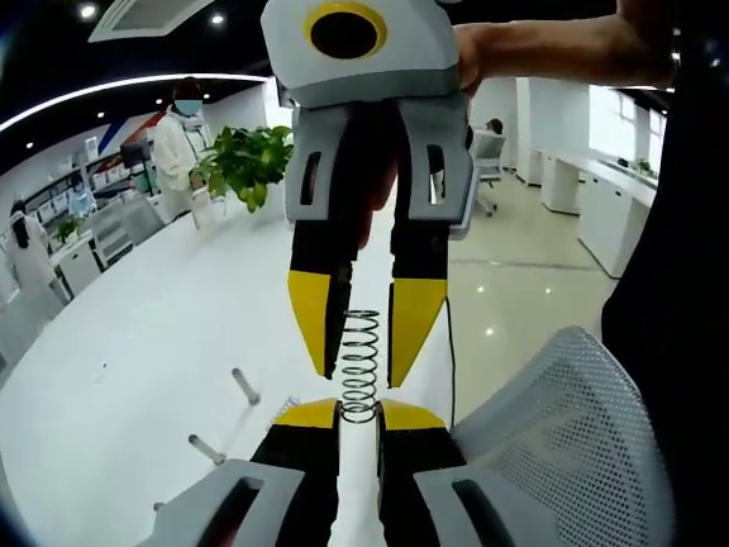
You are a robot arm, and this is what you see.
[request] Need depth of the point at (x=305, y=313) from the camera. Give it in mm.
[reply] 111 millimeters.
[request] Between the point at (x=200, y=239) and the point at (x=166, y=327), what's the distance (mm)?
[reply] 467 millimeters.
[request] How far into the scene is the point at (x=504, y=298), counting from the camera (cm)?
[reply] 164.9 centimeters.
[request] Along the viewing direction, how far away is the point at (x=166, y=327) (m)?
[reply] 0.404 meters.
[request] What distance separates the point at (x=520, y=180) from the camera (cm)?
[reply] 415.6 centimeters.
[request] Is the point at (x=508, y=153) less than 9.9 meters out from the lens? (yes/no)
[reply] Yes.
